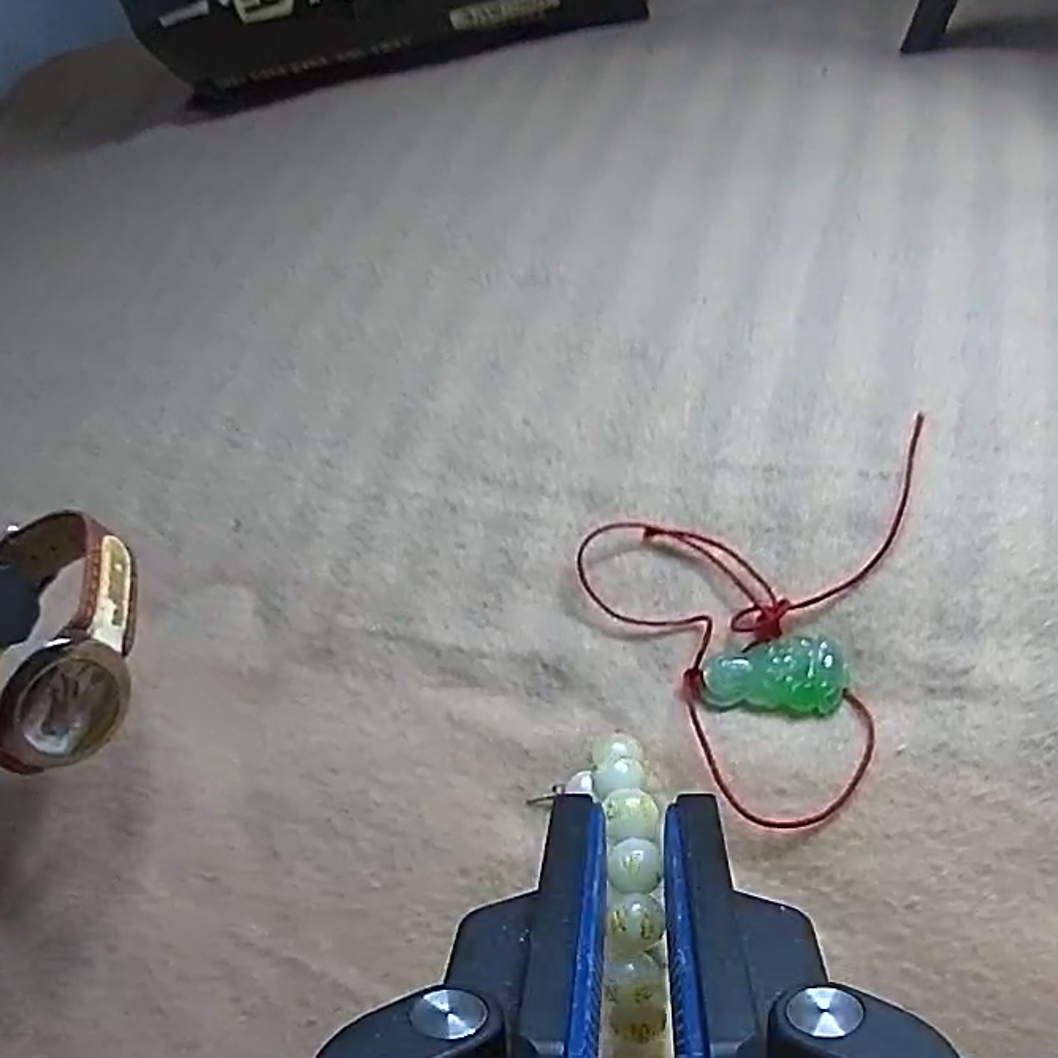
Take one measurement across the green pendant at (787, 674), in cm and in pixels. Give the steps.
Physical span ≈ 3.1 cm
Edge pixels: (702, 674), (848, 674)
Span in the image = 848 - 702 = 146 px
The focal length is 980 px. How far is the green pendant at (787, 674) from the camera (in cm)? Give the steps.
Depth = focal length · physical span / span in the image = 980 · 3.1 / 146 = 20.8 cm
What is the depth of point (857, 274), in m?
0.254
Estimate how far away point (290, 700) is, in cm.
23.1
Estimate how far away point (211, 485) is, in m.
0.278
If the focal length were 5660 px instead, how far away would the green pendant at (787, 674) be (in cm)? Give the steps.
Depth = focal length · physical span / span in the image = 5660 · 3.1 / 146 = 120.2 cm
